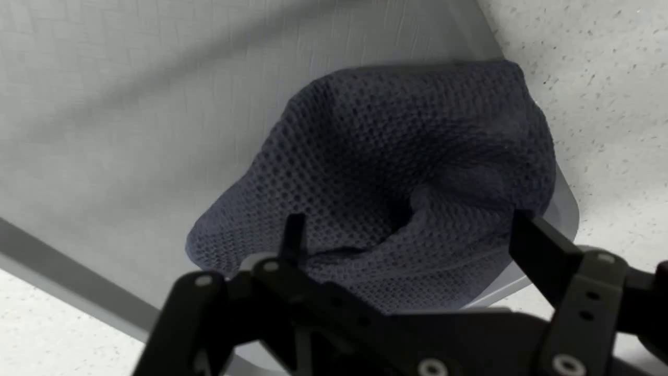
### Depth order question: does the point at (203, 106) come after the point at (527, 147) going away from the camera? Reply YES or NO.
YES

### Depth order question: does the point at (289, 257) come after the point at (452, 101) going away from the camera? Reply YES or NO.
NO

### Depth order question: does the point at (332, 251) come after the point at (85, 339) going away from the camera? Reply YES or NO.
NO

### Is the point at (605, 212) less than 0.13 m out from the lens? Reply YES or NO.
NO

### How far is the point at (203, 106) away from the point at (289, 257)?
about 0.112 m

